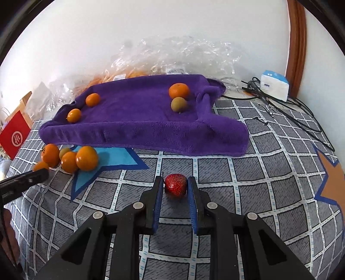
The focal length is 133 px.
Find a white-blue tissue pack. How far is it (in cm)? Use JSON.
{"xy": [274, 85], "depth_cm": 25.9}
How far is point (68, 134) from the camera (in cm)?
18.0
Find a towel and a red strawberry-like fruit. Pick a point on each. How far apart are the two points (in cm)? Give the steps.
Towel: pixel (140, 122), depth ~ 15.4 cm
Red strawberry-like fruit: pixel (175, 184), depth ~ 11.3 cm
Offset in the image plane ~ 7.5 cm
Depth offset = 15.4 - 11.3 = 4.1 cm
Distance = sqrt(offset in the image plane**2 + depth offset**2) = sqrt(7.5**2 + 4.1**2) = 8.5 cm
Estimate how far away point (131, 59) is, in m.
0.36
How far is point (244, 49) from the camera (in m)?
0.33
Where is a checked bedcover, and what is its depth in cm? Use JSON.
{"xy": [269, 183], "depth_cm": 11.9}
